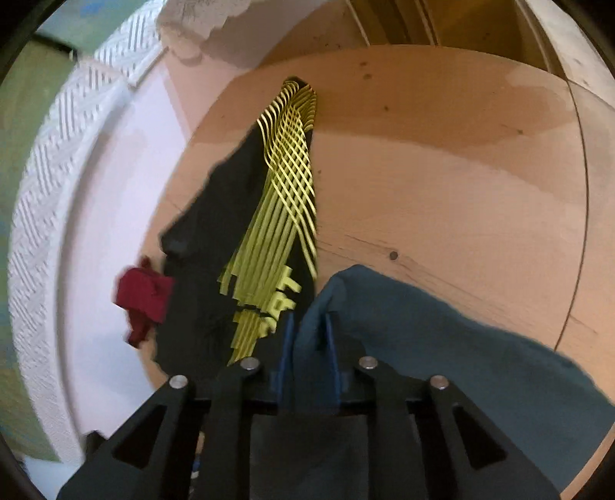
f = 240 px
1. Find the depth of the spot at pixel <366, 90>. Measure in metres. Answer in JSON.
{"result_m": 0.243}
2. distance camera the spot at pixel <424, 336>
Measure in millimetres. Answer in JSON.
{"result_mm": 134}
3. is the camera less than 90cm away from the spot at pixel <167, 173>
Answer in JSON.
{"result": true}
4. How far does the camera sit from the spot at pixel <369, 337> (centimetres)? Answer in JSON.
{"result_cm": 14.5}
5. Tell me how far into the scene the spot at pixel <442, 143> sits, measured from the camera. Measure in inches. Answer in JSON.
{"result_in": 7.0}
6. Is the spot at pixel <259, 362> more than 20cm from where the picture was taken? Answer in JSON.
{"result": false}
